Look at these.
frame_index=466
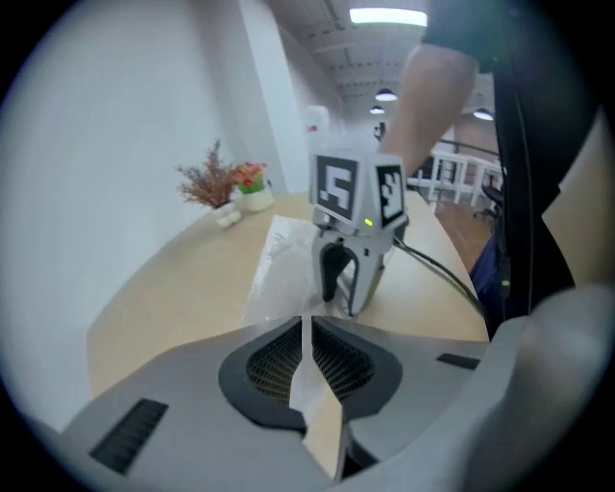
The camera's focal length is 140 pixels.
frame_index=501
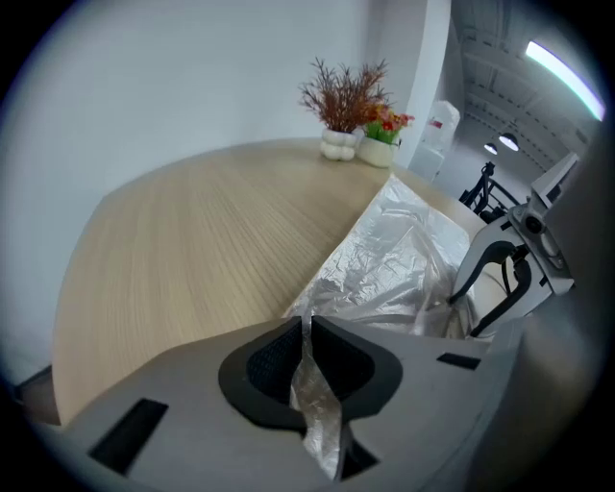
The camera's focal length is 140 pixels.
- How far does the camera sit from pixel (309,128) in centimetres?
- Approx. 58.5 centimetres.
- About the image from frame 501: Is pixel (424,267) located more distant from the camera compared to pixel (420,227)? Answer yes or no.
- No.
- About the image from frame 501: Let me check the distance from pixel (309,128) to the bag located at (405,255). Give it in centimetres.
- Approx. 71.2 centimetres.
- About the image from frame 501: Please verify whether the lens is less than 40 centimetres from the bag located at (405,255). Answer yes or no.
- Yes.
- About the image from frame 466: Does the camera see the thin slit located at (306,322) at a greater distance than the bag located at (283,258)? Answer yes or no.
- No.
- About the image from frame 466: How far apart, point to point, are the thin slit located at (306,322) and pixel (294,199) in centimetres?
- Approx. 50.1 centimetres.
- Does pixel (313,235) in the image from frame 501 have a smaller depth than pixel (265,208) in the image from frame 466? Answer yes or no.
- Yes.
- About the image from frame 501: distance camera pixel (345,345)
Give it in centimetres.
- Approx. 6.6 centimetres.
